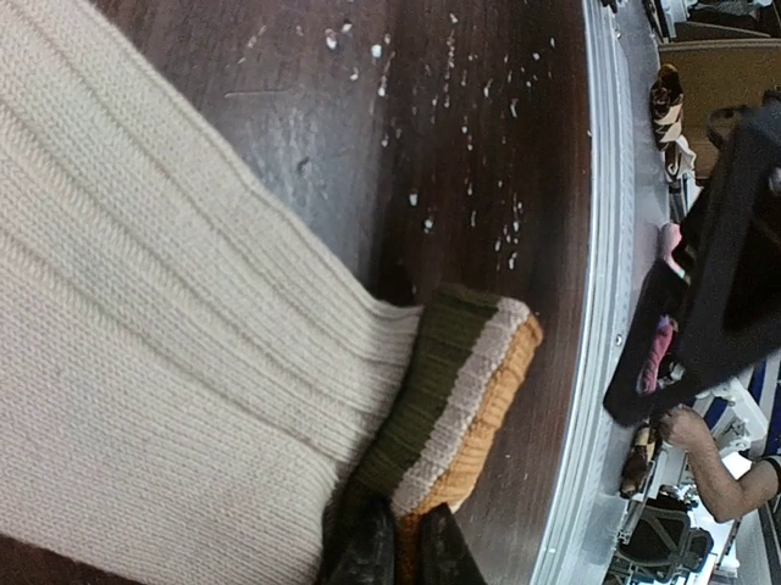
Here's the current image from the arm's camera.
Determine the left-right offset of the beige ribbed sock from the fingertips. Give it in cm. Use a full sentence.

In the left-right direction, the beige ribbed sock is displaced from the claw by 3.5 centimeters to the left.

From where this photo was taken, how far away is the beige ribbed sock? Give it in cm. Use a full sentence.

The camera is separated from the beige ribbed sock by 6.4 centimeters.

